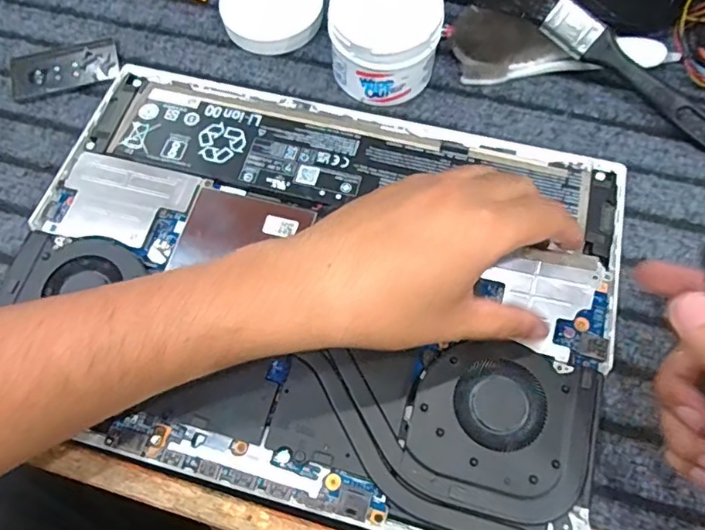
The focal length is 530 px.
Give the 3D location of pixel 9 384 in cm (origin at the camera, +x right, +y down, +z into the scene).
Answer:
(-13.9, 4.9, 21.0)

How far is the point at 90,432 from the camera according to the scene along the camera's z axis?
0.949 ft

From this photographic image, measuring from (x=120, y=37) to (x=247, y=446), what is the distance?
0.34 meters

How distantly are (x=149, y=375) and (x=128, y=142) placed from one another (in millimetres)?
201

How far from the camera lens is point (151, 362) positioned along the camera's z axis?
21.4 centimetres

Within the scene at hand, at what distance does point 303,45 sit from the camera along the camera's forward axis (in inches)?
16.46

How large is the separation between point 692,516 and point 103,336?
0.31 meters

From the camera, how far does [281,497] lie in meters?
0.27

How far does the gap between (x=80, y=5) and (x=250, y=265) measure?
354 mm

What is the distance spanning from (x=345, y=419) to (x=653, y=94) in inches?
11.71

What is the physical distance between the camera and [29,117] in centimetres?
39.9

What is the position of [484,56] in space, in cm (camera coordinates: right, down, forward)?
(9.3, -14.7, 39.2)

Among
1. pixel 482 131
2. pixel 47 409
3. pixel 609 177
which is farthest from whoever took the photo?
pixel 482 131

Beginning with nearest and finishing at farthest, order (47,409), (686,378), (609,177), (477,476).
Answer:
1. (47,409)
2. (686,378)
3. (477,476)
4. (609,177)

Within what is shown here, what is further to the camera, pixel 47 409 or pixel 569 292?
pixel 569 292

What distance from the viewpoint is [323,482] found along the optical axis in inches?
10.78

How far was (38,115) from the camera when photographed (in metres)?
0.40

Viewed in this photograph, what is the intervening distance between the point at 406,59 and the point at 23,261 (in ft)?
0.90

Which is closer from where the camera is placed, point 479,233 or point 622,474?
point 479,233

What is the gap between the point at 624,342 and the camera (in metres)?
0.32

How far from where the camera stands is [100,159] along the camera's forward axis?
354 mm

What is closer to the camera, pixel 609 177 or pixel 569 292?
pixel 569 292

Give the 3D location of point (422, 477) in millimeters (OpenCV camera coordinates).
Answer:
(36, 110, 270)
